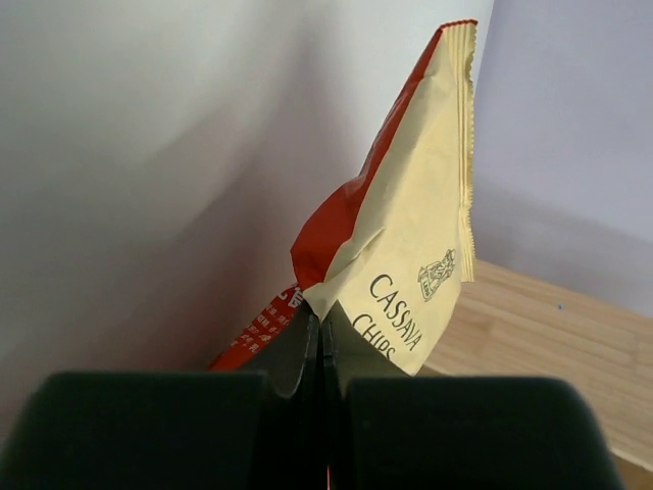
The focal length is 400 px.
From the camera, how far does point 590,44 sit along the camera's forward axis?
48.1 cm

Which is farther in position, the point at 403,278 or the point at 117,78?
the point at 403,278

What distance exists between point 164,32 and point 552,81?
1.845 ft

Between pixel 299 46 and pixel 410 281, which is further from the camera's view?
pixel 299 46

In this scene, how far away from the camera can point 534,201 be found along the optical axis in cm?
66.2

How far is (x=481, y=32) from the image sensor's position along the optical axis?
1.608ft

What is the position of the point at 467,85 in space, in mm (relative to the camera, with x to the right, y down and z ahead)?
(52, -60, 146)

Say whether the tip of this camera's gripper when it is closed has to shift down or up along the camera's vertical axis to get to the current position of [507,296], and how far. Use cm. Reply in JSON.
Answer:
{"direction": "down", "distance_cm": 5.1}

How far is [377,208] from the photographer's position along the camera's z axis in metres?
0.128

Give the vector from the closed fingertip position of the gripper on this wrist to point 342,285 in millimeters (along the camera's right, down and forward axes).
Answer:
(6, -8, -29)

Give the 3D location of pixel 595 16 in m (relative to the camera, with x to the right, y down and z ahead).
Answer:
(0.313, -0.272, 0.462)

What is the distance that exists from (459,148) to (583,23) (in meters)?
0.470

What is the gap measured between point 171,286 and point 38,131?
0.075 metres

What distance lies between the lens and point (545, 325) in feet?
1.780

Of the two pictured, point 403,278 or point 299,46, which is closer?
point 403,278

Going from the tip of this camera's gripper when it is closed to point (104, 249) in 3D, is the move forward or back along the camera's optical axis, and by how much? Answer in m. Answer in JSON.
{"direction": "back", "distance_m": 0.024}

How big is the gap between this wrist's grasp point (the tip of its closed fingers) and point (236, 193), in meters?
0.063

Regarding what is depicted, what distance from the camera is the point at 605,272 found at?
2.234ft

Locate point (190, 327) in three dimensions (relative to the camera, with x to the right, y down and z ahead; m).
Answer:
(-0.061, 0.035, 0.176)

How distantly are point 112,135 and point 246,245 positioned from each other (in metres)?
0.088

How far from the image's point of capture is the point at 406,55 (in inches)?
11.60

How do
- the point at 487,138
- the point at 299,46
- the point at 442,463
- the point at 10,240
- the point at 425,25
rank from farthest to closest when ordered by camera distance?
the point at 487,138
the point at 425,25
the point at 299,46
the point at 10,240
the point at 442,463

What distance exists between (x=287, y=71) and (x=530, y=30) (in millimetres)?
473

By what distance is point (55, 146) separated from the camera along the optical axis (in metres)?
0.103

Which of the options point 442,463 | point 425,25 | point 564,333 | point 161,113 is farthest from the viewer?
point 564,333

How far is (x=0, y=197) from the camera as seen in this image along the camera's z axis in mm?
96
